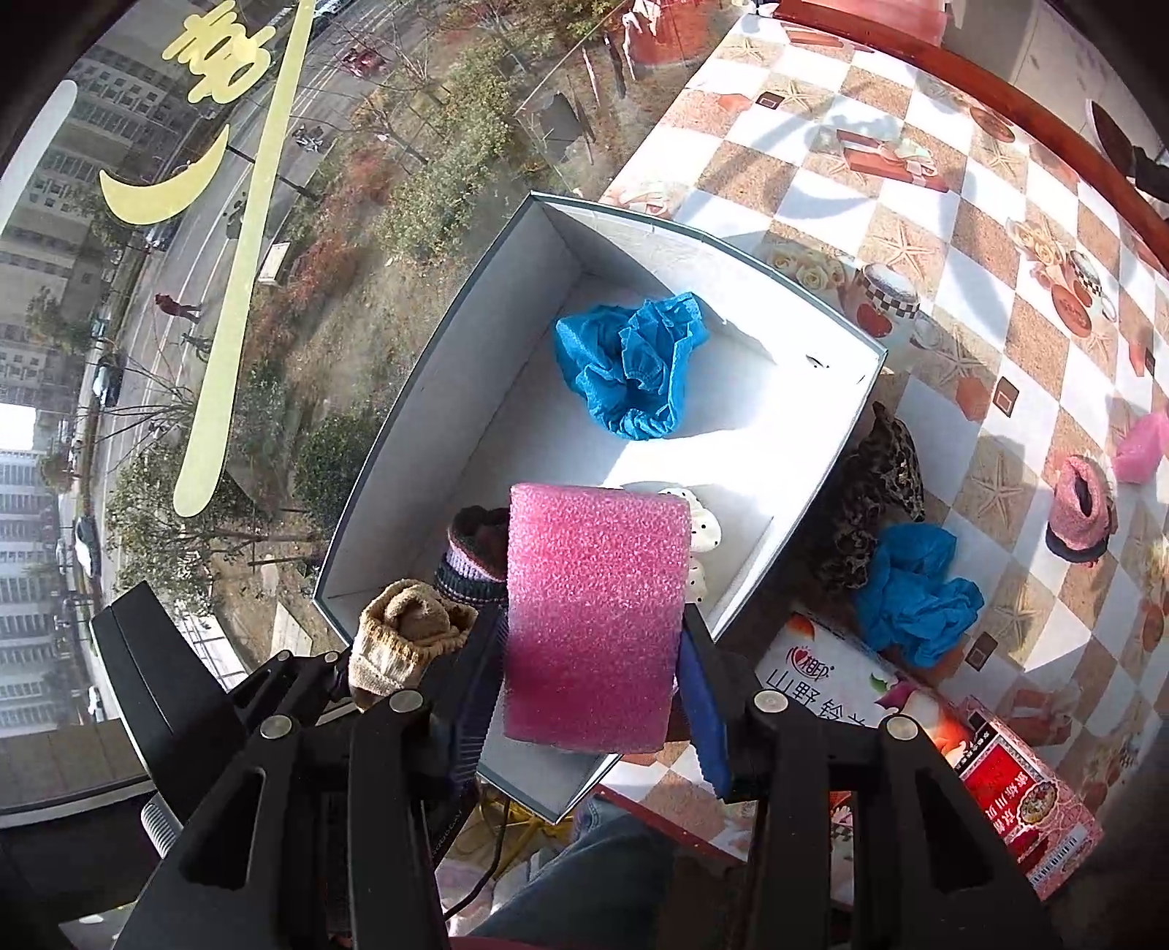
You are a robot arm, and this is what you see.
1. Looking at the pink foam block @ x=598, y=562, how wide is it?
I'd estimate 4.3 cm.
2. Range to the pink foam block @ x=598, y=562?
Close to 10.7 cm.
